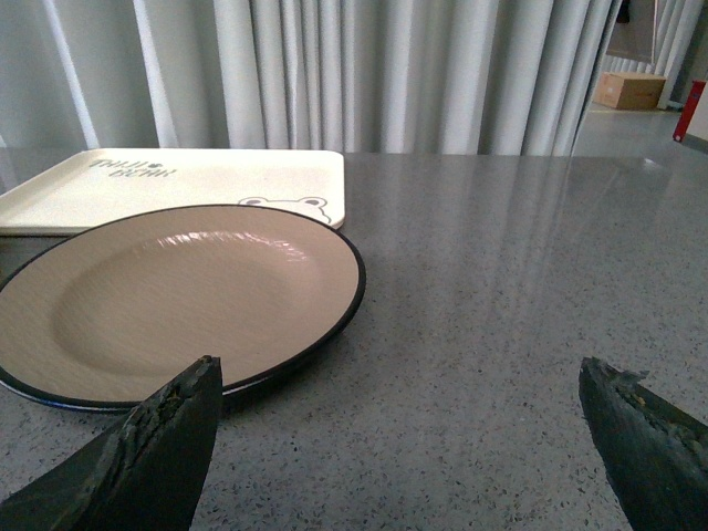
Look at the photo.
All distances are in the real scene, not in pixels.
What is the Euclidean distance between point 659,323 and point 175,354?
Around 35.0 cm.
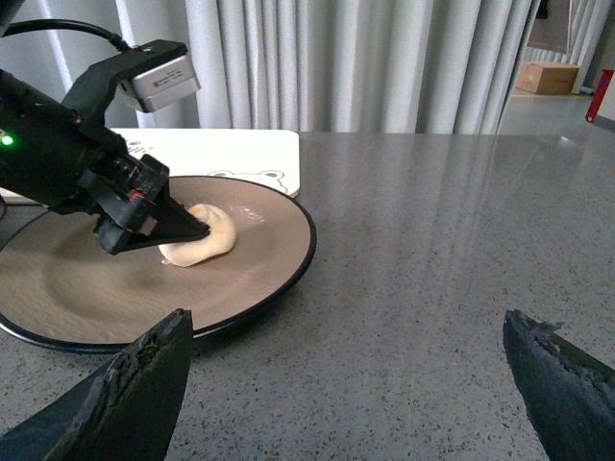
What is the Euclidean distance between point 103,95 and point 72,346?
Around 14.4 cm.
